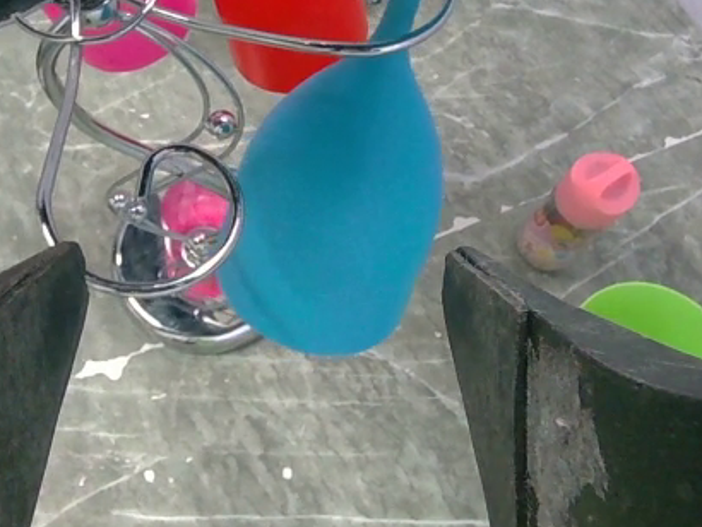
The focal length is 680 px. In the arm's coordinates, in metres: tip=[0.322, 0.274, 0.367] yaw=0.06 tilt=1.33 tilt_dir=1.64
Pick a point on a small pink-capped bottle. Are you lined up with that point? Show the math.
Small pink-capped bottle: pixel (598, 190)
Going straight down, the gripper lands at: (292, 353)
Offset right in the image ≈ 0.179 m
Offset up in the image ≈ 0.115 m
Image right, in the arm's axes = (cos(yaw), sin(yaw)) = (cos(0.06), sin(0.06)) = (0.998, 0.060)
Image up, in the arm's axes = (-sin(yaw), cos(yaw)) = (-0.060, 0.998)
Move = offset right × image right + offset up × image up = 0.179 × (0.998, 0.060) + 0.115 × (-0.060, 0.998) = (0.172, 0.126) m
Target = tip + move = (0.322, 0.274) + (0.172, 0.126) = (0.494, 0.400) m
Length of the move = √(0.172² + 0.126²) = 0.213 m
Lined up (within 0.02 m)? 0.213 ≥ 0.02, so no
